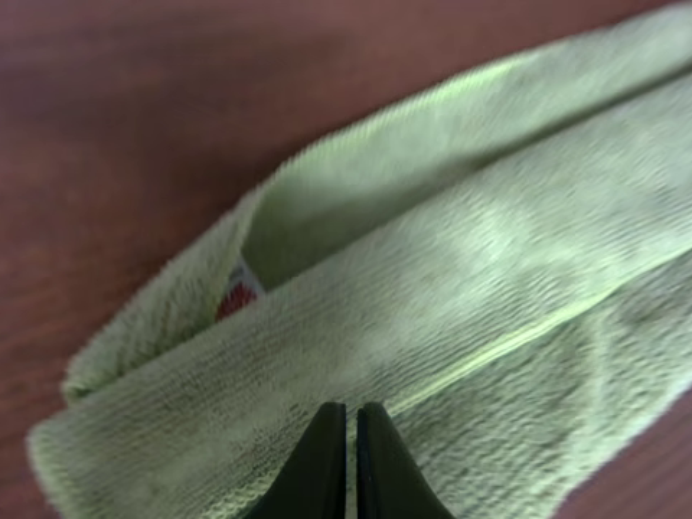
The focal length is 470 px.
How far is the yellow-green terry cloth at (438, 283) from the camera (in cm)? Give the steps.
Actual size ≈ 12.9 cm
Endpoints: (316, 142), (598, 466)
Size in pixels = √((598 − 316)² + (466 − 142)²) = 430 px
Depth = focal length × actual size ÷ size in pixels = 470 × 12.9 ÷ 430 = 14.1 cm
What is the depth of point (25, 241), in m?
0.146
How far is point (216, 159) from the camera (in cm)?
16.3
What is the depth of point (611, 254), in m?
0.148
